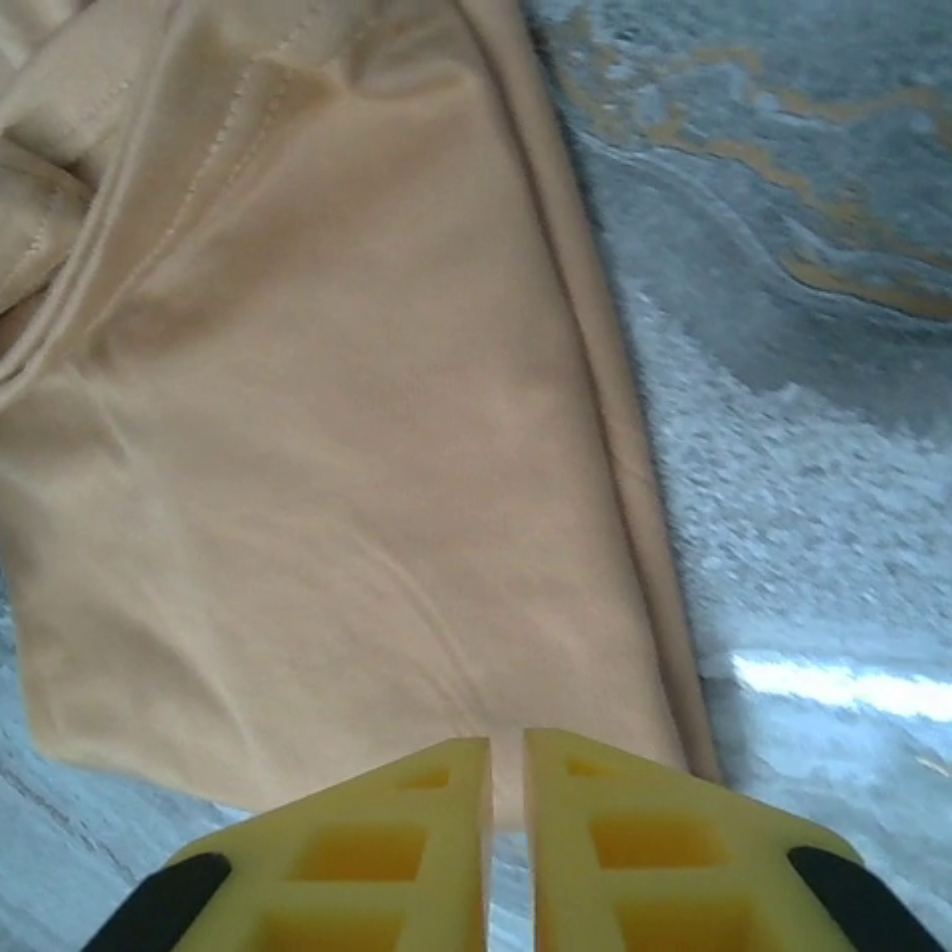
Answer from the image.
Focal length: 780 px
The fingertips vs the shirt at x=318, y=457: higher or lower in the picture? The fingertips are lower in the picture.
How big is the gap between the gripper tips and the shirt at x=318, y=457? I estimate 8.7cm.
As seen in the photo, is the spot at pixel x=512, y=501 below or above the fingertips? The spot at pixel x=512, y=501 appears above the fingertips in the photo.
